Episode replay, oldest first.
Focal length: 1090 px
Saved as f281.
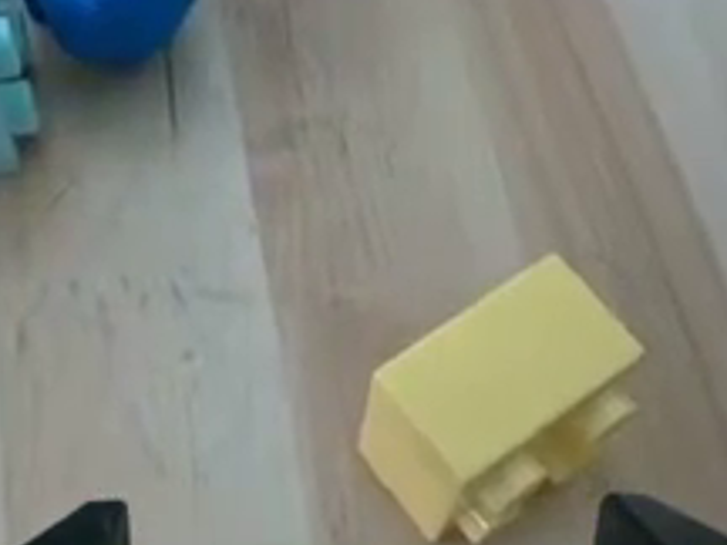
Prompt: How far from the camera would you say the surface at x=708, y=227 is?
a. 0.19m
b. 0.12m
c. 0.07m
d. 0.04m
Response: a

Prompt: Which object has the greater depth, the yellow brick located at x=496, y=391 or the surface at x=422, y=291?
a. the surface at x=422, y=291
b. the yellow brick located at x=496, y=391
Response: a

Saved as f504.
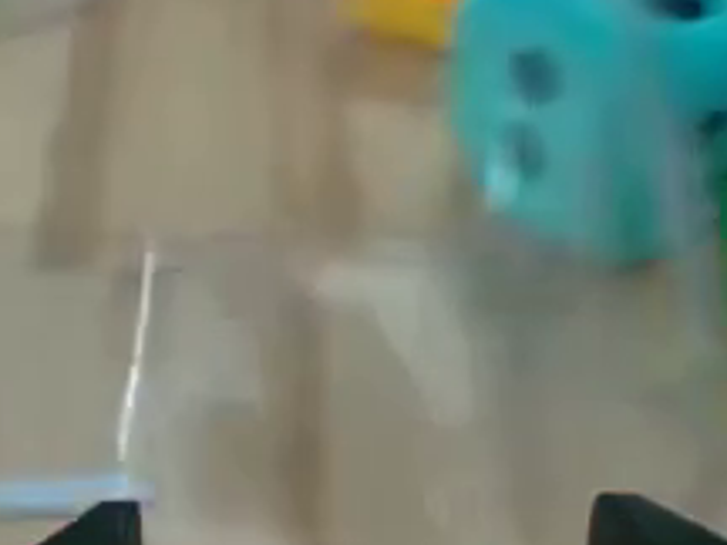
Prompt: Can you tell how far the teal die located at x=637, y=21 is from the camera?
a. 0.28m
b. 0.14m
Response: a

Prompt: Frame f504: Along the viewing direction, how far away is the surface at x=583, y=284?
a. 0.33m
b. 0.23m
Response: a

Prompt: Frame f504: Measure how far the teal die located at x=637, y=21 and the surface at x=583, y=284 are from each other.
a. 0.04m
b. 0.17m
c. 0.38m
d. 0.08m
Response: d

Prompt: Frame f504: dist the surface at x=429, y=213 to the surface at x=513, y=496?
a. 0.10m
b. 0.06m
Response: a

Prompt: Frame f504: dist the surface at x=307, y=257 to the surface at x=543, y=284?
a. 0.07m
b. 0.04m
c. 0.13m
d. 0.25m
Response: a

